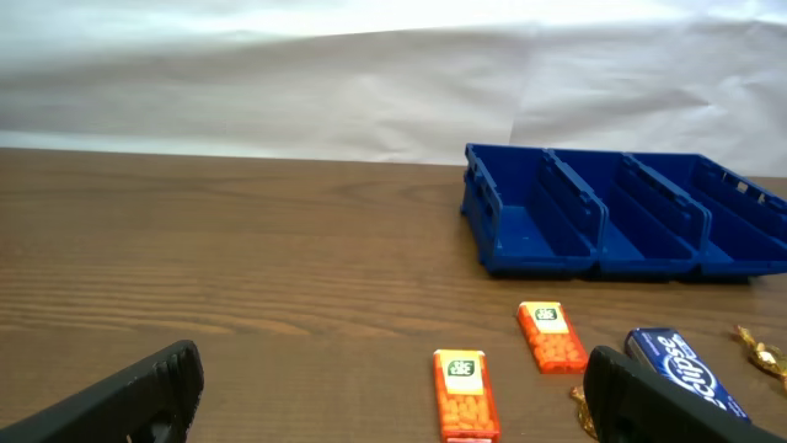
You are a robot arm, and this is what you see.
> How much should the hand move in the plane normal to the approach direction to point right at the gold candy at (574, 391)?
Right: 13.1 centimeters / down: 16.8 centimeters.
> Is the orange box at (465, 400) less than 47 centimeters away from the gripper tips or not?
Yes.
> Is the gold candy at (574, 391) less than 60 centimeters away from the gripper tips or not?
Yes.
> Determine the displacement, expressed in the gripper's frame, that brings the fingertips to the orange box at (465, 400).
Right: 4.7 centimeters / down: 15.3 centimeters / forward: 11.9 centimeters.
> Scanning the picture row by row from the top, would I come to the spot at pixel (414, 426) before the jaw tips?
No.
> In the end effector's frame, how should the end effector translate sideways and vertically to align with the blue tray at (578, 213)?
Right: 17.3 centimeters / down: 9.4 centimeters.
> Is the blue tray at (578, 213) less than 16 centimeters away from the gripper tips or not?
No.
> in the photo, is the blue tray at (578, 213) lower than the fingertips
No.
